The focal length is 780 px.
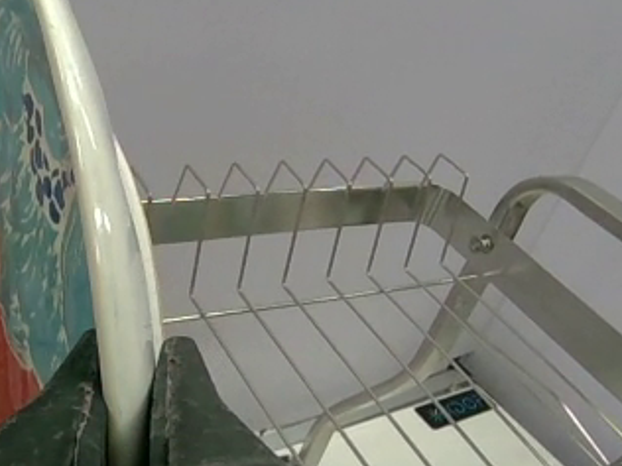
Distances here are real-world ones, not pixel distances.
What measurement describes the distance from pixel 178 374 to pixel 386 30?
51.1cm

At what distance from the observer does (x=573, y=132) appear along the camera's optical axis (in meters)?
0.840

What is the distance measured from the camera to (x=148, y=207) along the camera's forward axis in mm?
390

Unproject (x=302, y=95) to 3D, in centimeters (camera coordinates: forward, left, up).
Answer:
(57.3, 0.8, 10.0)

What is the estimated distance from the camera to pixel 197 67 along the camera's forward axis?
19.78 inches

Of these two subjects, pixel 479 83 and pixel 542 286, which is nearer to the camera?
pixel 542 286

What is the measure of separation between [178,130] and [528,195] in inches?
8.77

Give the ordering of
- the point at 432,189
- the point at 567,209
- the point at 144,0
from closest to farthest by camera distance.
the point at 144,0 < the point at 432,189 < the point at 567,209

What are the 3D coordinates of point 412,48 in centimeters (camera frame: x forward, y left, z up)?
(61.9, -7.5, 14.1)

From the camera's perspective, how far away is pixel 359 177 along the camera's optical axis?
66.9 centimetres

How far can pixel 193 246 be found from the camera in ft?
1.902

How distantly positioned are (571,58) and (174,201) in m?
0.493

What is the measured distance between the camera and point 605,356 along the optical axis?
432 millimetres

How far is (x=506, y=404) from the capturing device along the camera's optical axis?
0.978m

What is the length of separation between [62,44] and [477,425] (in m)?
0.859

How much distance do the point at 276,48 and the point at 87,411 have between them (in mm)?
461

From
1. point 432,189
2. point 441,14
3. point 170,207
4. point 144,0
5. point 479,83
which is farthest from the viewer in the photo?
point 479,83

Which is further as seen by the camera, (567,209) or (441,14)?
(567,209)

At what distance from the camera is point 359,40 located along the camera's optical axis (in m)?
0.580

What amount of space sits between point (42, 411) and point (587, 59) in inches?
29.91

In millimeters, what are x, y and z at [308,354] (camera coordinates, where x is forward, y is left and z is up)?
(795, 5, -124)

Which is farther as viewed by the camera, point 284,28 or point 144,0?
point 284,28

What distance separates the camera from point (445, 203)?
0.509 m
